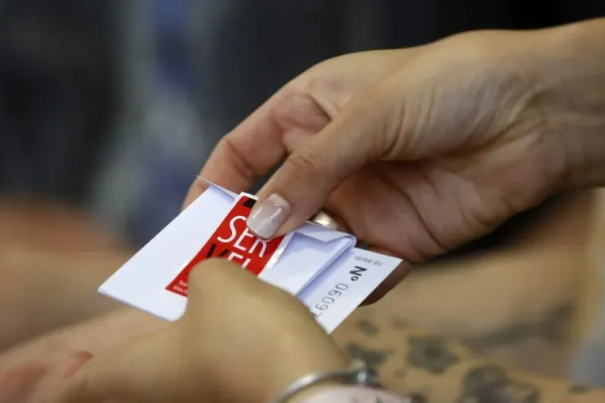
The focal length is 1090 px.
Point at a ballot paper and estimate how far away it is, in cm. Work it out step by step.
Pixel: (272, 261)
Opposite edges: (112, 275), (396, 266)
Size in the image = sqrt((396 - 112)**2 + (275 - 266)**2) = 284 px
Actual size ~ 13.3 cm
Depth = focal length * actual size / size in the image = 1090 * 13.3 / 284 = 51.0 cm
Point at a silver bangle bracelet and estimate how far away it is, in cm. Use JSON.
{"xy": [312, 381], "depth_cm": 41.2}
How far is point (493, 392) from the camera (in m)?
0.617
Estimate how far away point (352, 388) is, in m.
0.410
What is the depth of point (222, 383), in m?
0.449
